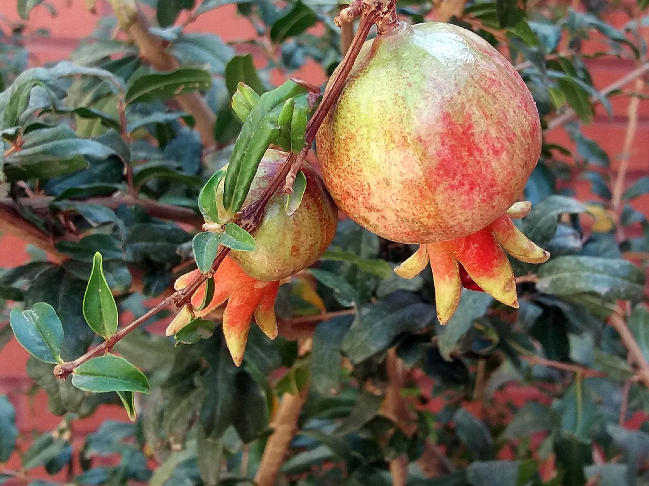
depth of the small pomegranate @ [437, 155]: 7.5 inches
the point at [439, 166] range from camera: 7.5 inches
foreground pick, the point at [505, 286] vs the green leaf @ [255, 143]: the green leaf @ [255, 143]
